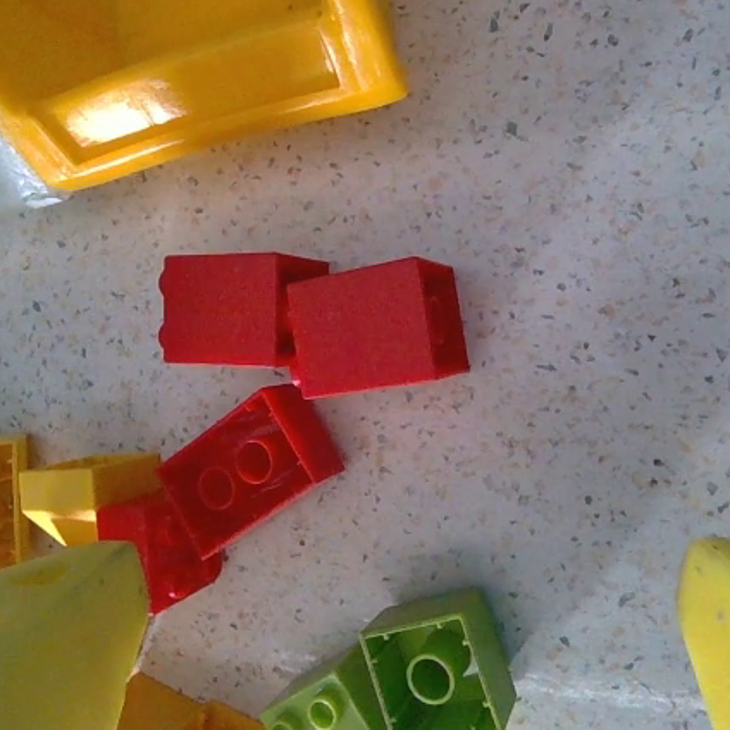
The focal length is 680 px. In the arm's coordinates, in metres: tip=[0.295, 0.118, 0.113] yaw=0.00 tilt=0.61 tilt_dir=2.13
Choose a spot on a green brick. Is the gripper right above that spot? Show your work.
Green brick: at (438, 661)
Going straight down, the gripper lands at: (537, 461)
Offset right in the image: about -0.023 m
Offset up in the image: about -0.050 m
Image right, in the arm's axes = (cos(yaw), sin(yaw)) = (cos(0.00), sin(0.00)) = (1.000, 0.000)
Image up, in the arm's axes = (-sin(yaw), cos(yaw)) = (0.000, 1.000)
Move = offset right * image right + offset up * image up = -0.023 * (1.000, 0.000) + (-0.050) * (0.000, 1.000) = (-0.023, -0.050) m
Goal = tip + move = (0.295, 0.118) + (-0.023, -0.050) = (0.272, 0.068) m
Length of the move = sqrt((-0.023)^2 + (-0.050)^2) = 0.055 m
Lined up (within 0.02 m)? 0.055 >= 0.02, so no
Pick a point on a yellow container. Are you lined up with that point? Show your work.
Yellow container: at (124, 37)
Going straight down, the gripper lands at: (537, 461)
Offset right in the image: about -0.138 m
Offset up in the image: about 0.142 m
Image right, in the arm's axes = (cos(yaw), sin(yaw)) = (cos(0.00), sin(0.00)) = (1.000, 0.000)
Image up, in the arm's axes = (-sin(yaw), cos(yaw)) = (0.000, 1.000)
Move = offset right * image right + offset up * image up = -0.138 * (1.000, 0.000) + 0.142 * (0.000, 1.000) = (-0.138, 0.142) m
Goal = tip + move = (0.295, 0.118) + (-0.138, 0.142) = (0.157, 0.260) m
Length of the move = sqrt((-0.138)^2 + 0.142^2) = 0.198 m
Lined up (within 0.02 m)? 0.198 >= 0.02, so no
